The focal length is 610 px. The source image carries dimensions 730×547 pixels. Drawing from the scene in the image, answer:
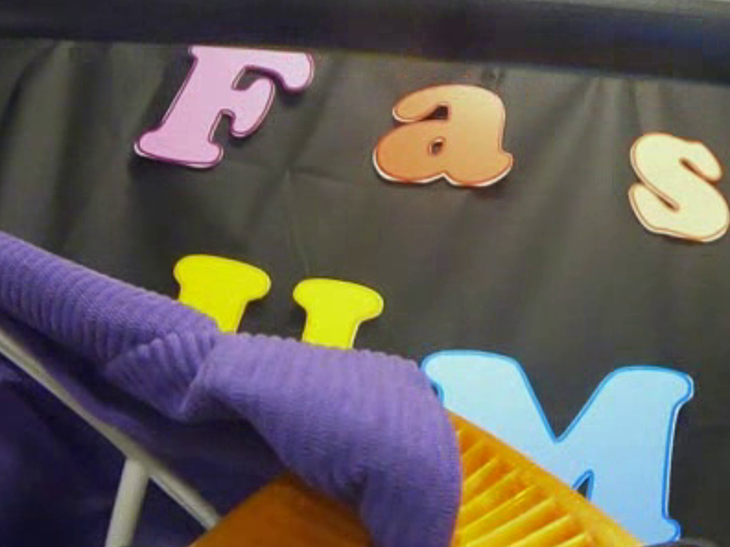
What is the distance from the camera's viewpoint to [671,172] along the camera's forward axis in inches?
32.80

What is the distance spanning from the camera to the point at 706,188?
81.0 centimetres

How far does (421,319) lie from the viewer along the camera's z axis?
757 millimetres

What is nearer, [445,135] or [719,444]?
[719,444]

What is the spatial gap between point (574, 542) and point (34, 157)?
1.043 meters

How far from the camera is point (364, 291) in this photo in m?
0.784

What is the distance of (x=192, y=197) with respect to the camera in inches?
34.54

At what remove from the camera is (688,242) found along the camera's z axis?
0.771 metres

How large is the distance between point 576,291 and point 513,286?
0.085 metres

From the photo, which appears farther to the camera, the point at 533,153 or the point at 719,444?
the point at 533,153

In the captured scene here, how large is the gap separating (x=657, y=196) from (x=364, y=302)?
1.551 feet

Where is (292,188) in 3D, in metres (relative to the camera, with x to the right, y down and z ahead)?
(-0.110, -0.141, 0.873)

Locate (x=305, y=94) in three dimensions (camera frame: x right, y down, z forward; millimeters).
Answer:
(-106, -343, 966)

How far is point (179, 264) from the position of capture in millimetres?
823

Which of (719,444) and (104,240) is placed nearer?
(719,444)

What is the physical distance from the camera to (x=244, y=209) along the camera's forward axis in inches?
33.88

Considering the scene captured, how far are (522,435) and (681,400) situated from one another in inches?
8.15

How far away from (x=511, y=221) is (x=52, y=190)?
2.417 feet

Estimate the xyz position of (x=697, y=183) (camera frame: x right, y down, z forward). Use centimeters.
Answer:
(52.3, -13.7, 81.7)

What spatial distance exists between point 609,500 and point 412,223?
0.497 meters

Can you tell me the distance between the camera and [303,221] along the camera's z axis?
0.844 metres
